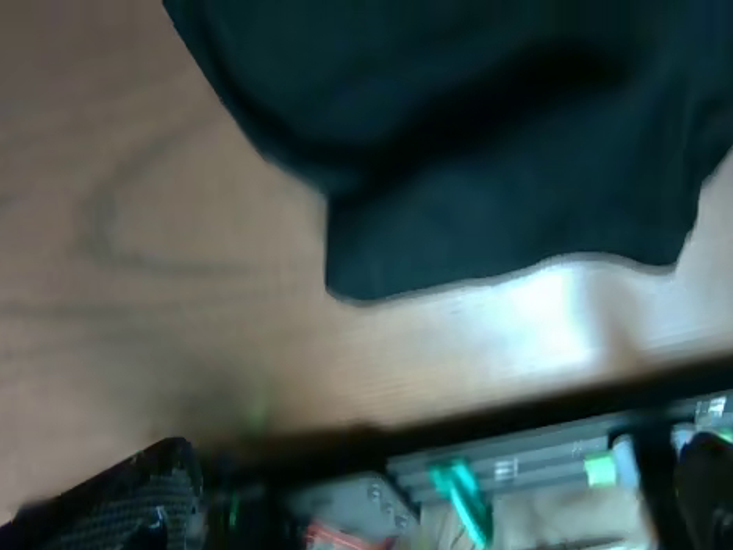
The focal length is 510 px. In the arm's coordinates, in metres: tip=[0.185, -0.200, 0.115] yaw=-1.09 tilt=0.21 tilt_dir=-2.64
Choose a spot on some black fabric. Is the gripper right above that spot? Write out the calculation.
Black fabric: at (507, 132)
Spot straight below the gripper: (438, 181)
Offset right in the picture ≈ 0.025 m
Offset up in the picture ≈ 0.015 m
Picture right, in the arm's axes = (cos(yaw), sin(yaw)) = (cos(-1.09), sin(-1.09)) = (0.462, -0.887)
Picture up, in the arm's axes = (-sin(yaw), cos(yaw)) = (0.887, 0.462)
Move = offset right × picture right + offset up × picture up = 0.025 × (0.462, -0.887) + 0.015 × (0.887, 0.462) = (0.025, -0.015) m
Target = tip + move = (0.185, -0.200) + (0.025, -0.015) = (0.210, -0.215) m
Distance to move = √(0.025² + (-0.015)²) = 0.029 m
Lined up (within 0.02 m)? 0.029 ≥ 0.02, so no
